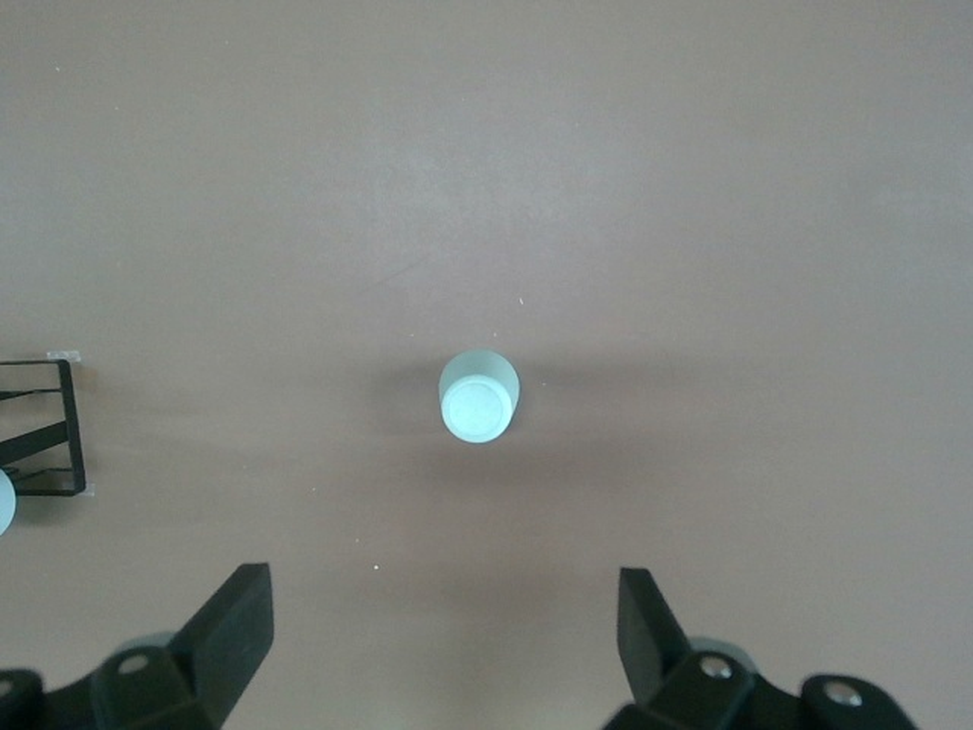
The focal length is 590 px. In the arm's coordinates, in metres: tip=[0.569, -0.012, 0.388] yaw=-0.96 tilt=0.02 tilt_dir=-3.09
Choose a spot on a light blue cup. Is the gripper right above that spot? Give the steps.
Light blue cup: at (478, 380)
Where the gripper would land: (477, 390)
Gap right in the image ≈ 0.000 m
Gap up in the image ≈ 0.007 m
Image right, in the arm's axes = (cos(yaw), sin(yaw)) = (cos(-0.96), sin(-0.96)) = (0.574, -0.819)
Image up, in the arm's axes = (-sin(yaw), cos(yaw)) = (0.819, 0.574)
Move = gap right * image right + gap up * image up = 0.000 * (0.574, -0.819) + 0.007 * (0.819, 0.574) = (0.006, 0.004) m
New position = tip + move = (0.569, -0.012) + (0.006, 0.004) = (0.575, -0.008) m
Length of the move = sqrt(0.006^2 + 0.004^2) = 0.007 m
Lined up (within 0.02 m)? 0.007 < 0.02, so yes
